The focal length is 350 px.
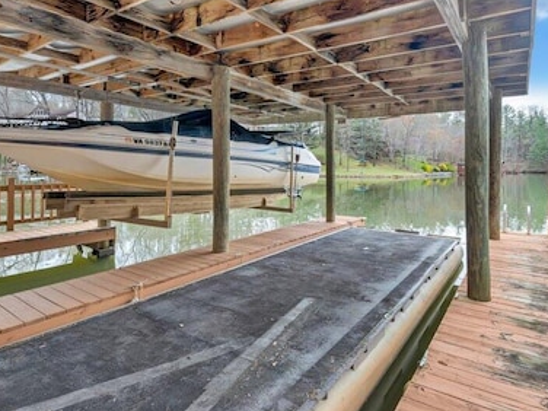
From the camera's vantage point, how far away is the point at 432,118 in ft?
120

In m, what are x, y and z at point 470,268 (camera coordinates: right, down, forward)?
(1.81, 0.58, 2.95)

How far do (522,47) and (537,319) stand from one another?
8.85 ft

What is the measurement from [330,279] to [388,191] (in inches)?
543

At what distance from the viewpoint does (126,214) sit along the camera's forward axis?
4824mm

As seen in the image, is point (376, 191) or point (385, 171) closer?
point (376, 191)

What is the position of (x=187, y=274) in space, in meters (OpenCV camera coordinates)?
(-0.80, 0.66, 3.83)

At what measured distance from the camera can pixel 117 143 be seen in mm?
4409

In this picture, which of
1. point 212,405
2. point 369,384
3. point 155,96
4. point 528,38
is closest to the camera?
point 212,405

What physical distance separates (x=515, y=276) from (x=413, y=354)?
4.91ft

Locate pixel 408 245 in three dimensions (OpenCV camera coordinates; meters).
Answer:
(1.98, 0.57, 4.81)

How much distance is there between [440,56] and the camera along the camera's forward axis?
3.64 meters

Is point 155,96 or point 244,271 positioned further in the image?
point 155,96

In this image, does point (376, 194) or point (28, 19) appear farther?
point (376, 194)

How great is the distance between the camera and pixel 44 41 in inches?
148

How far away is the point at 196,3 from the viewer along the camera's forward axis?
310cm

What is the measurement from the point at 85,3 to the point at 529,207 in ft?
42.4

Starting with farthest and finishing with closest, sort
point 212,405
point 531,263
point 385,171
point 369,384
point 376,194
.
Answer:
point 385,171
point 376,194
point 531,263
point 369,384
point 212,405

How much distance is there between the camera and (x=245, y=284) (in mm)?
3560

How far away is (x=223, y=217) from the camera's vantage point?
457 cm

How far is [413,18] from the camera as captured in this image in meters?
2.78

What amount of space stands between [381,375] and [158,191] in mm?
3651

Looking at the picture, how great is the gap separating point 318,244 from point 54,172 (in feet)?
10.7
